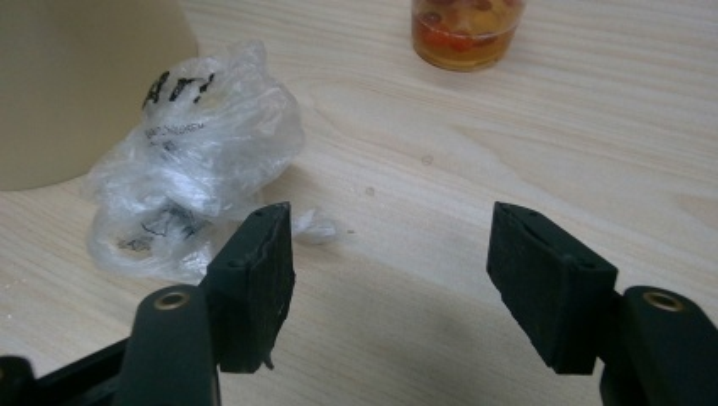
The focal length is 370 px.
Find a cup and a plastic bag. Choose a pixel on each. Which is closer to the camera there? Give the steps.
Cup: at (463, 29), depth ~ 15.8 cm
Plastic bag: at (175, 183), depth ~ 11.4 cm
Compare the depths: 11.4 < 15.8
Closer to the camera: plastic bag
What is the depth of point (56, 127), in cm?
14.1
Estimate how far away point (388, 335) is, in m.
0.121
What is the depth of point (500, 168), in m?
0.150
